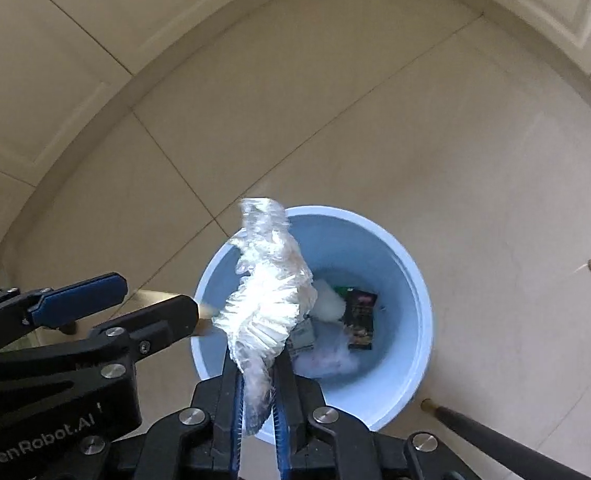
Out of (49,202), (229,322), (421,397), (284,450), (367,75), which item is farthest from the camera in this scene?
(49,202)

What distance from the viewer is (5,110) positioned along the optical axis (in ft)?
1.537

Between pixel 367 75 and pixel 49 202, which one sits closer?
pixel 367 75

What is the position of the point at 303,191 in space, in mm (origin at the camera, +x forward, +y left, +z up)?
(565, -14, 85)

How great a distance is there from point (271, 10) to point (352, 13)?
0.704 feet

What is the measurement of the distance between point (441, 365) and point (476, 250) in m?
0.192

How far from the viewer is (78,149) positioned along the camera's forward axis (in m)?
0.702

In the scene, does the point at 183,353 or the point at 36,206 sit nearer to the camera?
the point at 183,353

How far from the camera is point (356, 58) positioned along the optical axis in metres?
0.623

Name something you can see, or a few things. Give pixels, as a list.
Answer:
- light-blue bin (407, 302)
- black packet (361, 320)

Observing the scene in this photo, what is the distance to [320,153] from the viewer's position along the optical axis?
57.9 cm

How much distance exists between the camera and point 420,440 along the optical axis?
62mm

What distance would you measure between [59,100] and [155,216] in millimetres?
406

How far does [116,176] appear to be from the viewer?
2.149ft

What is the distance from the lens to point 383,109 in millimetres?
578

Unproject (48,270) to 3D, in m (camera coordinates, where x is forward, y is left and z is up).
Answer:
(0.642, 0.622, -0.063)

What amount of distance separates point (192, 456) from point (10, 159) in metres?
0.894

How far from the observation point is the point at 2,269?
0.697 metres
